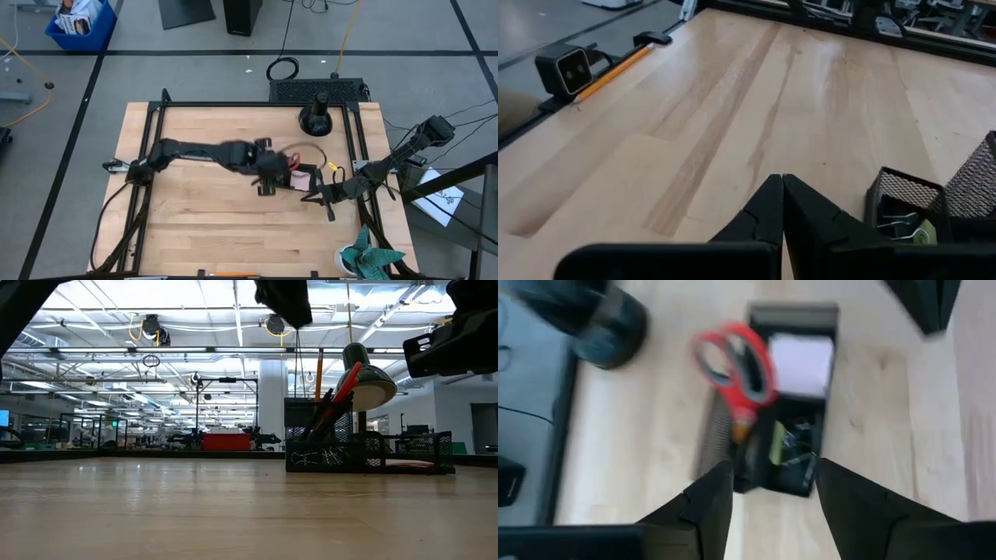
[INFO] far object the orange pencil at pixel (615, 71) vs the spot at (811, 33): the spot at (811, 33)
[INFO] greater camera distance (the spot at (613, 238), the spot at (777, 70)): the spot at (777, 70)
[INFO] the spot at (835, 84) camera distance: 17.3 inches
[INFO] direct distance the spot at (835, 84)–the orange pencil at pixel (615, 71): 12.6 inches
